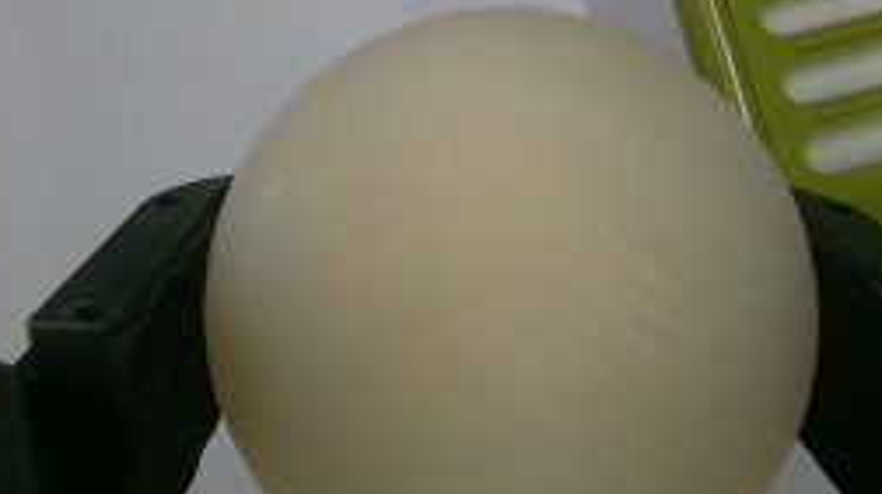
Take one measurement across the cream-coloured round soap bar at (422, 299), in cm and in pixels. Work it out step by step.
True span ≈ 6.3 cm
Endpoints: (208, 299), (813, 299)
Span in the image = 813 − 208 = 605 px
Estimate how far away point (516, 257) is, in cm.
7.0
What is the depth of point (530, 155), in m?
0.071
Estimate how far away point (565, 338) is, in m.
0.070
